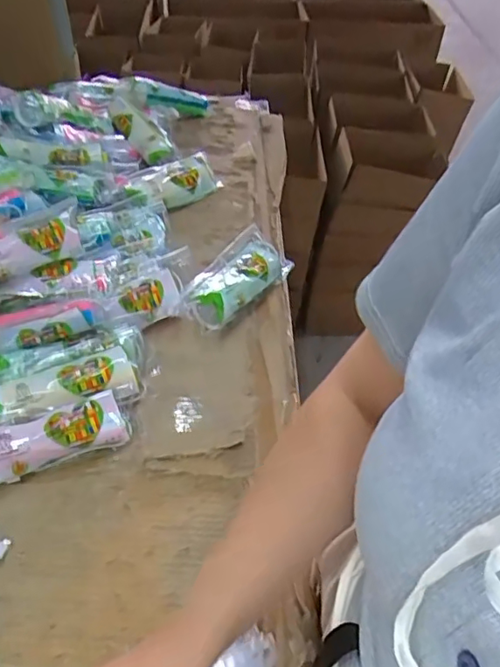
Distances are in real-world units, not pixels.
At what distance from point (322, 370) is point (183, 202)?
726 millimetres

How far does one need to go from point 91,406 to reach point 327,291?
3.777 feet

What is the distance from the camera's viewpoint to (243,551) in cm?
38.6

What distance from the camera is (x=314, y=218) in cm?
144.3

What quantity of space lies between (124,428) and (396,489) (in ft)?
1.411

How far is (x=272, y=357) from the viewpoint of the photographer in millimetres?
734

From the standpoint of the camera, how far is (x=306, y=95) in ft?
5.435

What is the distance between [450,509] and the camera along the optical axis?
0.673ft

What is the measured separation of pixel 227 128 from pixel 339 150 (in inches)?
18.66

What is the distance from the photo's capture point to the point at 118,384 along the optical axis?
0.637 meters

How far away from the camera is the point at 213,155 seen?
3.462 feet

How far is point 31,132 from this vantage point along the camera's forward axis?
87.1 centimetres

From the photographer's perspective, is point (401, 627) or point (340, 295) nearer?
point (401, 627)

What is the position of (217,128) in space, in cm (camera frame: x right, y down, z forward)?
(-6.6, -41.1, 113.6)

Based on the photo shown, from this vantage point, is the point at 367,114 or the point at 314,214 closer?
the point at 314,214

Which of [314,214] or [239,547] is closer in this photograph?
[239,547]

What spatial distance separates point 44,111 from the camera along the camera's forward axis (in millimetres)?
884

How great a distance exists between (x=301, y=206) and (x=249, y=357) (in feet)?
2.431

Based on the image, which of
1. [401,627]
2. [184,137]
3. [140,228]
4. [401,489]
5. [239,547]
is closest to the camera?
[401,627]

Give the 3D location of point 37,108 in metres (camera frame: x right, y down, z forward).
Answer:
(-0.331, -0.349, 0.875)

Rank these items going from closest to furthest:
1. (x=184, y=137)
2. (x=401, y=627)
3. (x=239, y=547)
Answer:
(x=401, y=627)
(x=239, y=547)
(x=184, y=137)

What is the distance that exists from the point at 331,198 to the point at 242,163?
1.543 ft

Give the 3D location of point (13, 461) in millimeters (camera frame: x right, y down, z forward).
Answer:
(-242, 130, 565)
